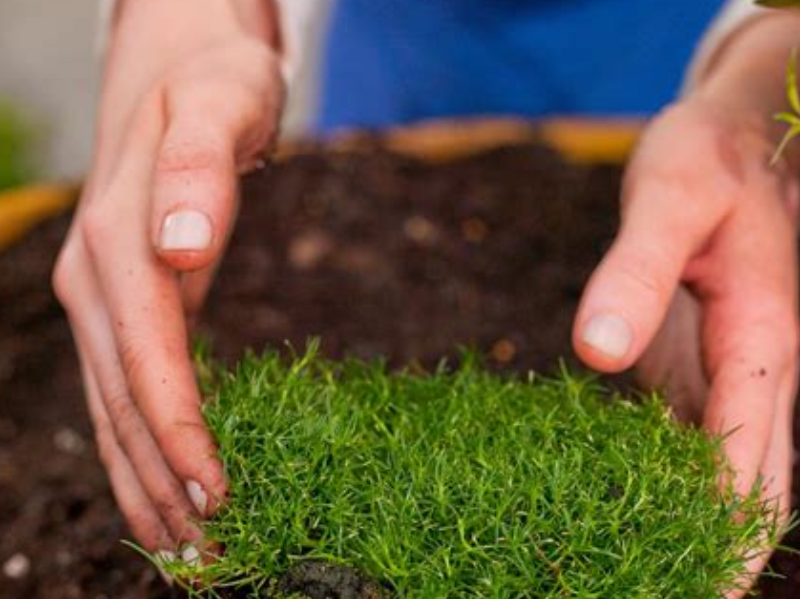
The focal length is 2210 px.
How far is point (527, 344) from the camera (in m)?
0.777
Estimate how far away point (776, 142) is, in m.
0.666
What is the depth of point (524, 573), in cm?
52.6
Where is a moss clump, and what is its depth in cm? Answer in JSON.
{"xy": [480, 504], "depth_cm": 53.4}
